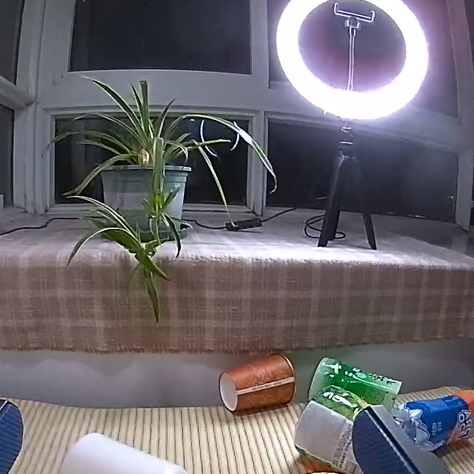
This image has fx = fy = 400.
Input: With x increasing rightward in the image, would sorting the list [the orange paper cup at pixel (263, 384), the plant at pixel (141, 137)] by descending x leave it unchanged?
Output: Yes
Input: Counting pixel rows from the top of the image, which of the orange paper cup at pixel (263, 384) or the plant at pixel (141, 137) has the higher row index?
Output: The orange paper cup
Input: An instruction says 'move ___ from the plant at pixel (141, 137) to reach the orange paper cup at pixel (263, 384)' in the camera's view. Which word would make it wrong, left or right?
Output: Left
